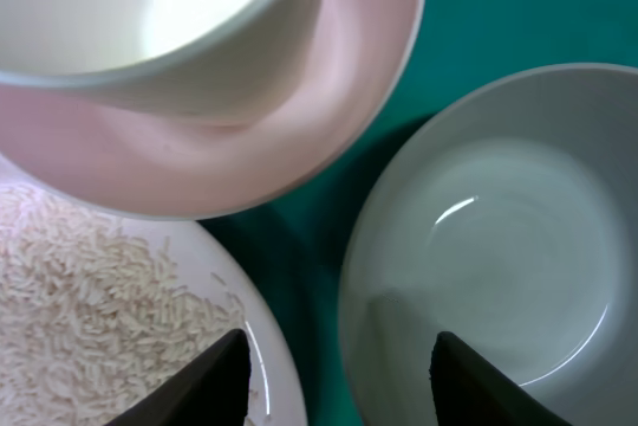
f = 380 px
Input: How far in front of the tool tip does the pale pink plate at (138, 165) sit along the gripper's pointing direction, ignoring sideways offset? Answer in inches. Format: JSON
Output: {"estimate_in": 1.6}
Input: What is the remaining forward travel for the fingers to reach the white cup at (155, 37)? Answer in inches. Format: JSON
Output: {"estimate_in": 2.9}
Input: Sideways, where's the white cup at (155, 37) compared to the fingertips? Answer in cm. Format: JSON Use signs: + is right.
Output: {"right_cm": -6.4}
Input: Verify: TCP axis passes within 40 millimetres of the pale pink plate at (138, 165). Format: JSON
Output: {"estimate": false}
